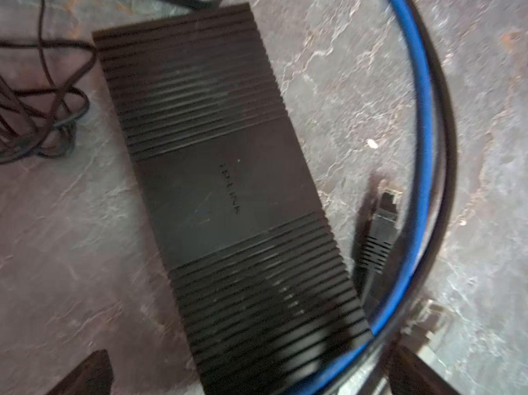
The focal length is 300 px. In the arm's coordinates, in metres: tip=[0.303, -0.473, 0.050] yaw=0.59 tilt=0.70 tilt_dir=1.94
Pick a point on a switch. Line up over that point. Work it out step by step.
Switch: at (228, 189)
Spot straight below the gripper: (239, 354)
Offset right in the image ≈ -0.005 m
Offset up in the image ≈ 0.057 m
Image right, in the arm's axes = (cos(yaw), sin(yaw)) = (cos(0.59), sin(0.59)) = (0.831, 0.556)
Image up, in the arm's axes = (-sin(yaw), cos(yaw)) = (-0.556, 0.831)
Move = offset right × image right + offset up × image up = -0.005 × (0.831, 0.556) + 0.057 × (-0.556, 0.831) = (-0.036, 0.045) m
Goal = tip + move = (0.303, -0.473) + (-0.036, 0.045) = (0.267, -0.428) m
Length of the move = √((-0.036)² + 0.045²) = 0.058 m
Lined up before the move (within 0.02 m)? 0.058 ≥ 0.02, so no
